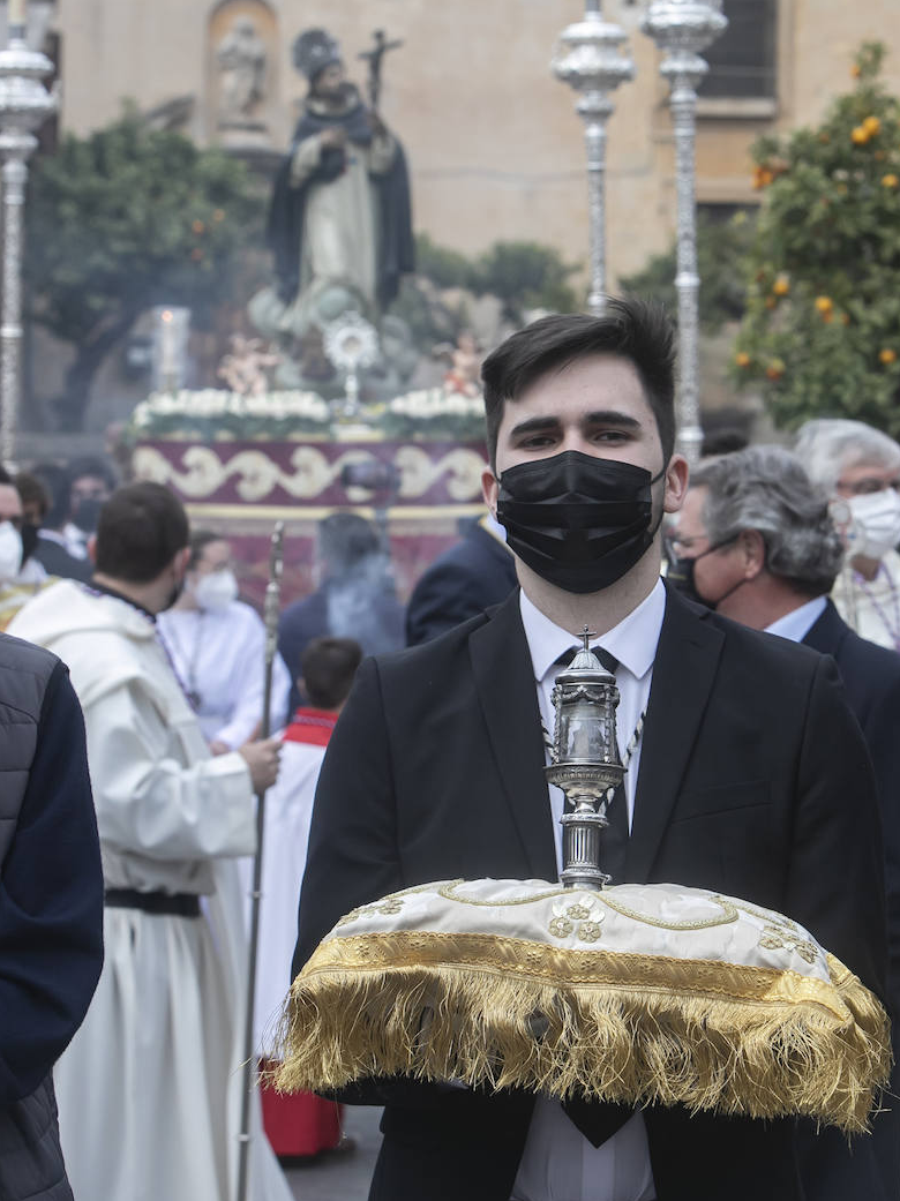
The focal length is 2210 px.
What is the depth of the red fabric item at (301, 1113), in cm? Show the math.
Endpoints: (263, 1072), (335, 1149)
Real size ≈ 34.3 cm
Size in pixels = √((335 − 263)² + (1149 − 1072)²) = 105 px
Distance from the camera = focal length × real size ÷ size in pixels = 2210 × 34.3 ÷ 105 = 721.9 cm
